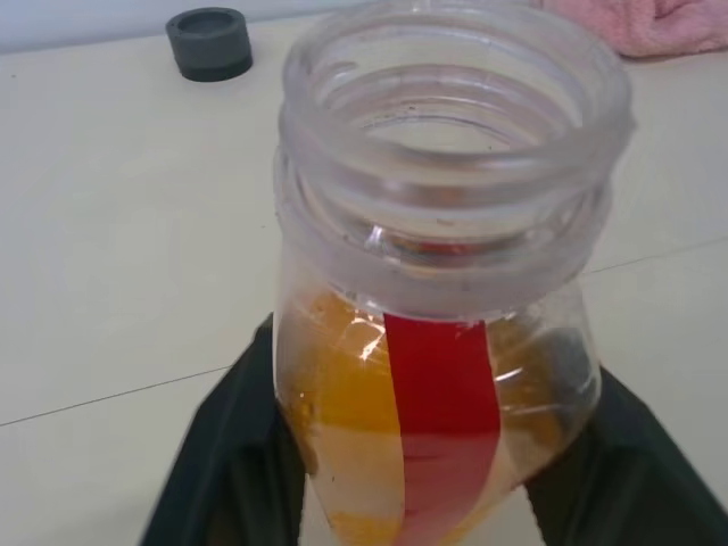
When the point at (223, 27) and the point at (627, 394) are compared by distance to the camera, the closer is the point at (627, 394).
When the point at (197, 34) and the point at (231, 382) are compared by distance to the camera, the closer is the point at (231, 382).
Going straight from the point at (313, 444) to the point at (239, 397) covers 13mm.
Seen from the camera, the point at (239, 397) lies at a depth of 66mm.
